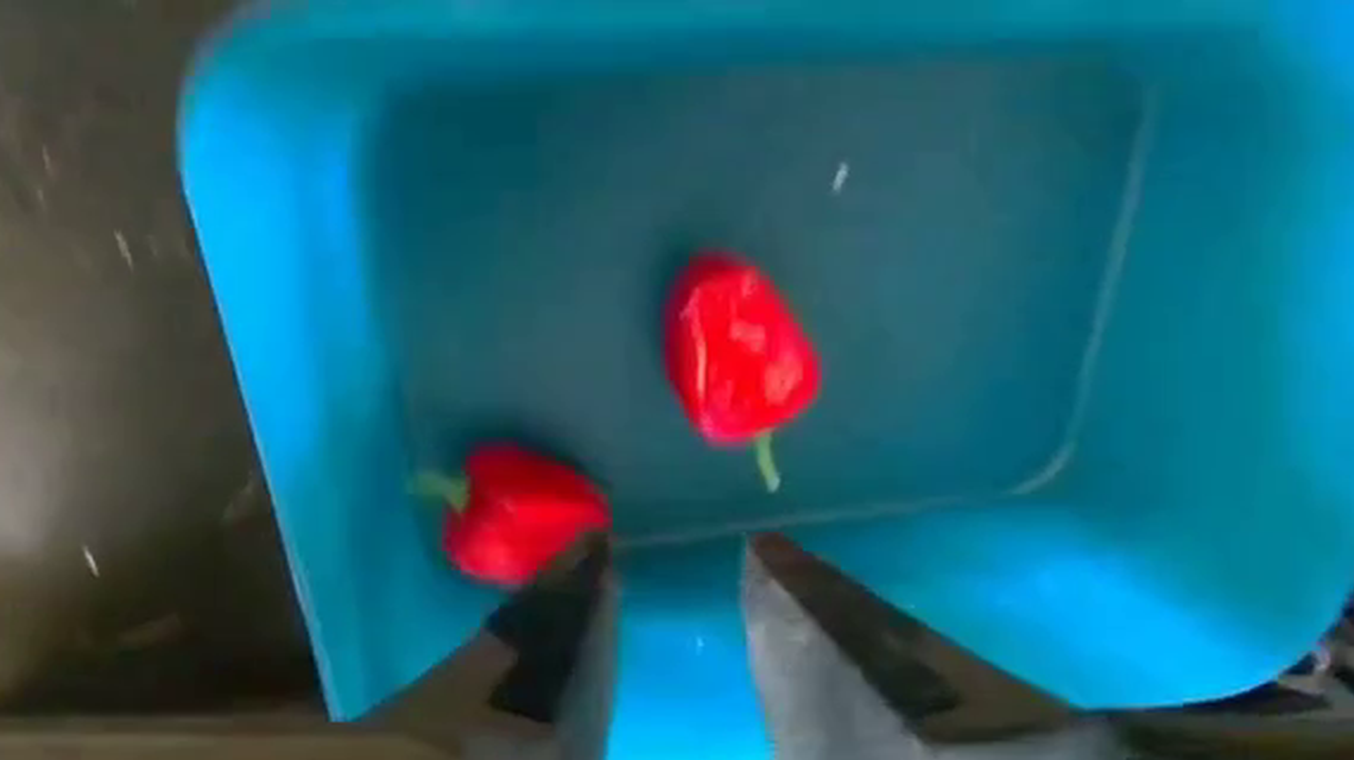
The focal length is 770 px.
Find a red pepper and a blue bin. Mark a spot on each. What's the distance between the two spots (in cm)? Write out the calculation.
Red pepper: pixel (742, 359), depth ≈ 16.7 cm
Blue bin: pixel (1036, 186), depth ≈ 17.3 cm
Difference in the image plane ≈ 7.9 cm
Depth difference = 17.3 − 16.7 = 0.6 cm
Straight-line distance = √(difference in the image plane² + depth difference²) = √(7.9² + 0.6²) = 7.9 cm
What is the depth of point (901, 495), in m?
0.20
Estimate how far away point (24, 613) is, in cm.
18.1
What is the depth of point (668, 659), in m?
0.17
